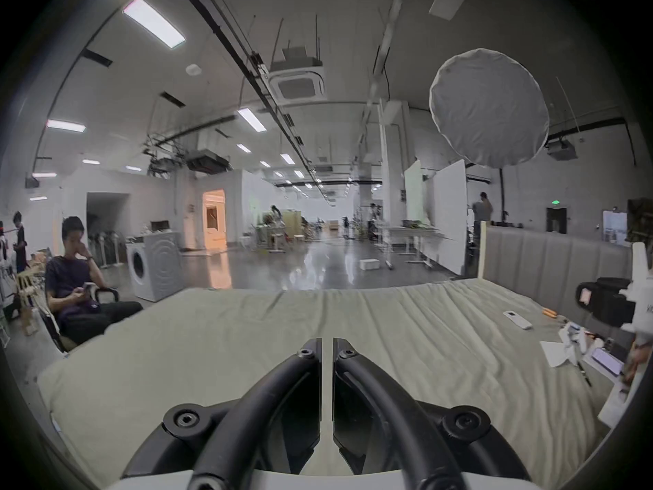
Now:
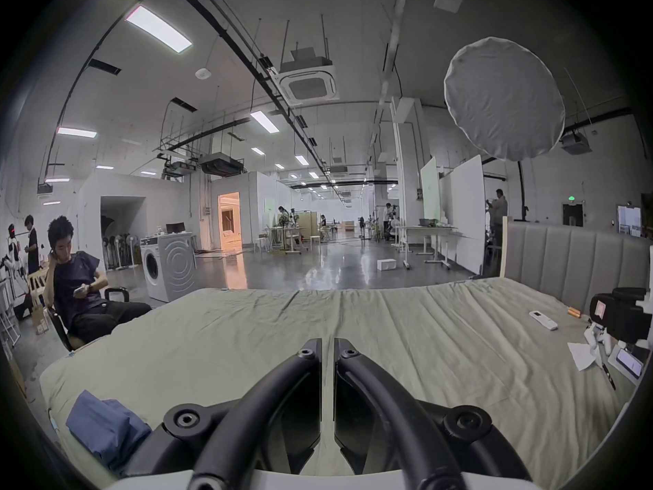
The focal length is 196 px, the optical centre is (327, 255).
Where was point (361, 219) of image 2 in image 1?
[345, 219]
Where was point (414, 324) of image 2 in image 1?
[392, 322]
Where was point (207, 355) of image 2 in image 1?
[200, 352]
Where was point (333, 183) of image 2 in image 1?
[318, 182]
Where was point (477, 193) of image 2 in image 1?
[459, 196]
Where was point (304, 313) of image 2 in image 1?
[289, 312]
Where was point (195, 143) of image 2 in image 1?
[182, 139]
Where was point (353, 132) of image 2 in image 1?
[339, 132]
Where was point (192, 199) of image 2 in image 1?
[177, 196]
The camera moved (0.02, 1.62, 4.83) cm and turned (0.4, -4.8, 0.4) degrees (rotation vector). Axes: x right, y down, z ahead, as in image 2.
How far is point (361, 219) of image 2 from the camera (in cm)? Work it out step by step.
In image 1: (345, 219)
Lens distortion: small
Without the rotation = (345, 219) rotated by (-0.4, 4.8, -0.4) degrees = (361, 220)
Disparity in y = 220 - 219 = 1 px, too small to triangulate
Estimated depth ≈ 717.5 cm
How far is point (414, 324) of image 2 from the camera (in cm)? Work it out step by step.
In image 1: (392, 322)
Lens distortion: too large to triangulate
Estimated depth ≈ 60.3 cm
